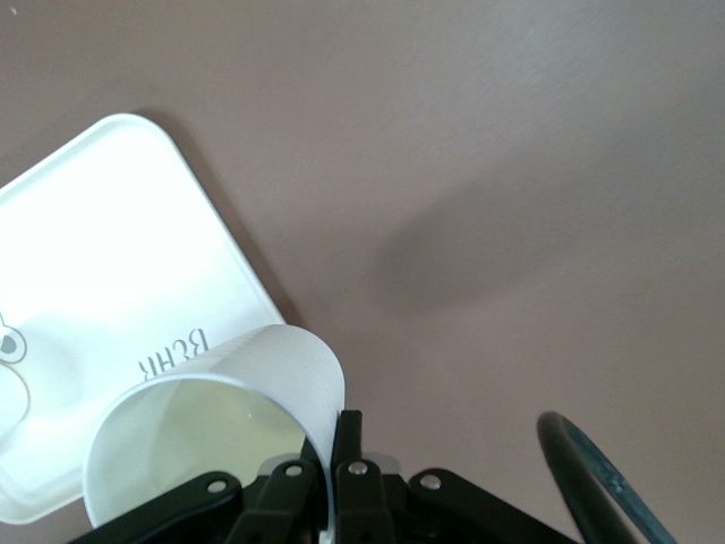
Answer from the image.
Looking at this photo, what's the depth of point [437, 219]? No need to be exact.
approx. 289 millimeters

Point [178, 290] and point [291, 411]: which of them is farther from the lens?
point [178, 290]

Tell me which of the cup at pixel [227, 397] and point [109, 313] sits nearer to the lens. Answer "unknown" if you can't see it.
the cup at pixel [227, 397]

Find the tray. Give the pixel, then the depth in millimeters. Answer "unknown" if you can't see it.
[102, 249], 305 millimeters

